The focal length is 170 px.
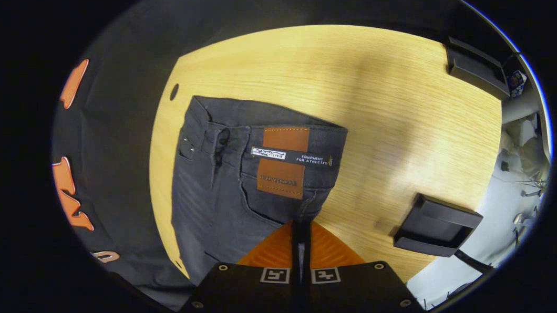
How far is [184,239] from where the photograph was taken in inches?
13.35

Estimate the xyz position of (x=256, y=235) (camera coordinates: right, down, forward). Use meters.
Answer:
(-0.030, 0.110, 0.186)

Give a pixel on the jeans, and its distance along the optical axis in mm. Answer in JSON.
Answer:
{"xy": [234, 180], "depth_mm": 210}

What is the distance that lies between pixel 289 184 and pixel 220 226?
0.158m

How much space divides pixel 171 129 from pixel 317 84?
38.4 cm

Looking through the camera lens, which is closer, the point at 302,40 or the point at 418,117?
the point at 418,117

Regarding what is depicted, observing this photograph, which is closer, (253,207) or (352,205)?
(352,205)

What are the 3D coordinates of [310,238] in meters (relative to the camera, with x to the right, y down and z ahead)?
(0.022, 0.068, 0.109)

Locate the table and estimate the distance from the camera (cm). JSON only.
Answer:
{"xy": [380, 96], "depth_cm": 12.7}

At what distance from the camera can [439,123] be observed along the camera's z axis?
0.311ft

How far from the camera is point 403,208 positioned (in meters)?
0.114

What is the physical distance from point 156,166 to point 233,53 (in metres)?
0.451

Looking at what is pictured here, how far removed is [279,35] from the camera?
19.6 centimetres

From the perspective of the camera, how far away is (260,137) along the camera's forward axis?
0.561 feet

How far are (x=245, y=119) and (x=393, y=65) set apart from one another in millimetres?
189

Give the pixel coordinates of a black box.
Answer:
(436, 225)

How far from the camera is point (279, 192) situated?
0.161 meters

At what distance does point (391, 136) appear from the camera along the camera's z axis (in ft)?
0.403

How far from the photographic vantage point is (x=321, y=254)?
0.276 feet

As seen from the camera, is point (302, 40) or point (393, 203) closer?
point (393, 203)
